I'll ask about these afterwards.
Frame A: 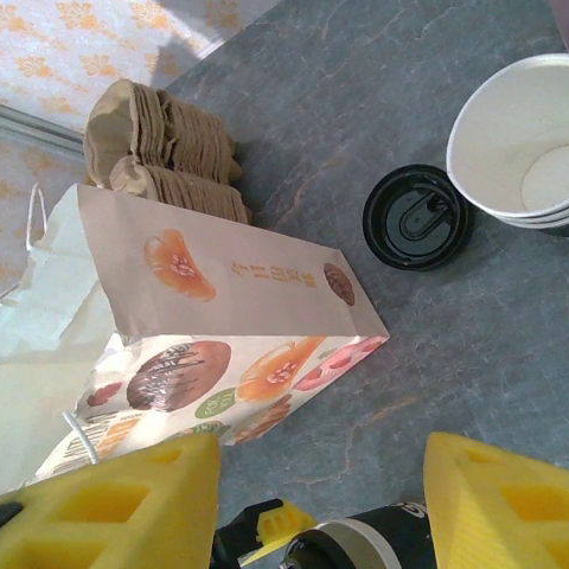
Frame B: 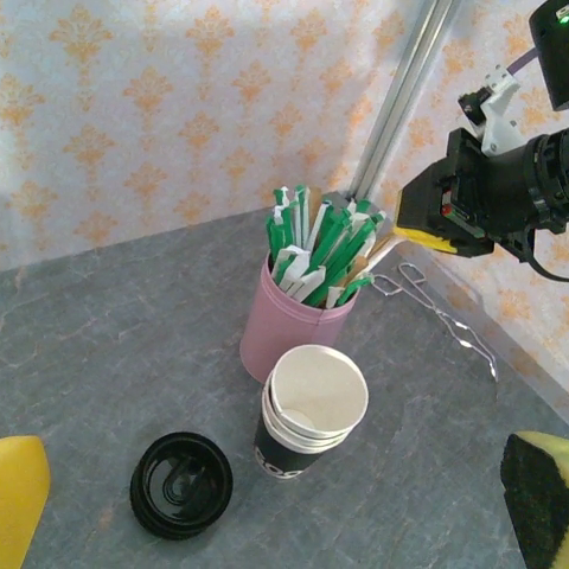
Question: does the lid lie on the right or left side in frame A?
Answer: right

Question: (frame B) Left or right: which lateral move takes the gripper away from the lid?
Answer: right

